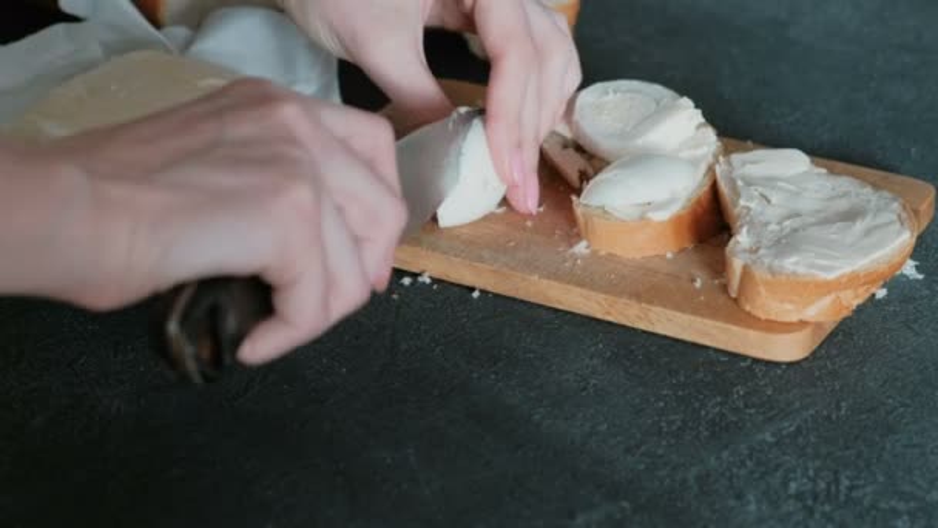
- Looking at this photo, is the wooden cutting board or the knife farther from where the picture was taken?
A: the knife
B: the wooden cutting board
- B
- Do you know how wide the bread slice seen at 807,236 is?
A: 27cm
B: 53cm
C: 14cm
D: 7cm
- D
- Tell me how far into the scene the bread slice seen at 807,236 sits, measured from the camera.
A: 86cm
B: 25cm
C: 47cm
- A
